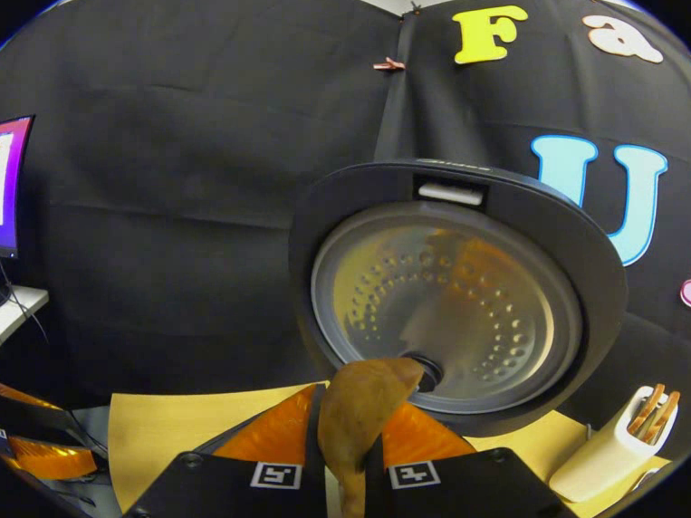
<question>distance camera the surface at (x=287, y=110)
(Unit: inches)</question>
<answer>Close to 32.1 inches.</answer>
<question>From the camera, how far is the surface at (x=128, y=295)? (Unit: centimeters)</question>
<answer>I'd estimate 74.7 centimeters.</answer>
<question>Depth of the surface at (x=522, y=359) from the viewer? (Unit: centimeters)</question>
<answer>It's 15.5 centimeters away.</answer>
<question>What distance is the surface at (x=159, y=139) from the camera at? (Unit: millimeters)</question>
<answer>The camera is 661 millimeters from the surface at (x=159, y=139).</answer>
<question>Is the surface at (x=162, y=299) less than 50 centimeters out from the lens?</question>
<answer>No.</answer>
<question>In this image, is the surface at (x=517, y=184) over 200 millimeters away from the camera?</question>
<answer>No.</answer>
